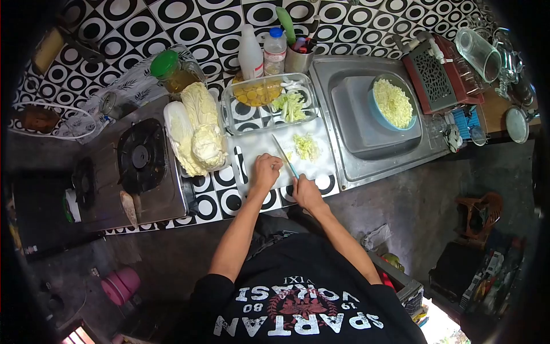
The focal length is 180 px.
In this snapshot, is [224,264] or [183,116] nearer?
[224,264]

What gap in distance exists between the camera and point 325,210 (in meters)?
0.434

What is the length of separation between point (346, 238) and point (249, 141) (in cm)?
40.5

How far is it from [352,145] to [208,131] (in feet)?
1.665

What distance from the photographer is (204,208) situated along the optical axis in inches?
22.04

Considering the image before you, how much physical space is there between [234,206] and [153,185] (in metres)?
0.272

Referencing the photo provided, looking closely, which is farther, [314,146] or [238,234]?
[314,146]

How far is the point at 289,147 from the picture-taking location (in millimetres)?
560

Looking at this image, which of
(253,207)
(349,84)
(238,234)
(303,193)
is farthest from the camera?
(349,84)

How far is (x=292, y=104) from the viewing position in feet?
1.776

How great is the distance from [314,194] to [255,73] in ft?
1.322

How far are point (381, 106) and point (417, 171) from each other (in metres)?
1.633

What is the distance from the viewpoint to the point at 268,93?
1.815ft

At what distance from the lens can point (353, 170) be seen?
566 mm

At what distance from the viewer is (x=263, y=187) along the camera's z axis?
0.465 metres

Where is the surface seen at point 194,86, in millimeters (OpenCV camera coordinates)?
(-224, -236, 404)

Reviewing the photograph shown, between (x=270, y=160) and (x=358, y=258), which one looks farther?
(x=270, y=160)

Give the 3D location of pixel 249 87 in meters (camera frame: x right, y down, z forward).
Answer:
(-0.090, -0.291, 0.550)

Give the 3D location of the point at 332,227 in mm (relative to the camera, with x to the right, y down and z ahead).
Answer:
(139, 135, 405)

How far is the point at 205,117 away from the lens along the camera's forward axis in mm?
435

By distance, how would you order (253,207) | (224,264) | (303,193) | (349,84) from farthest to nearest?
(349,84)
(303,193)
(253,207)
(224,264)

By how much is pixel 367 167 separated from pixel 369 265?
13.97 inches

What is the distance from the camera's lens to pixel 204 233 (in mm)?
1327
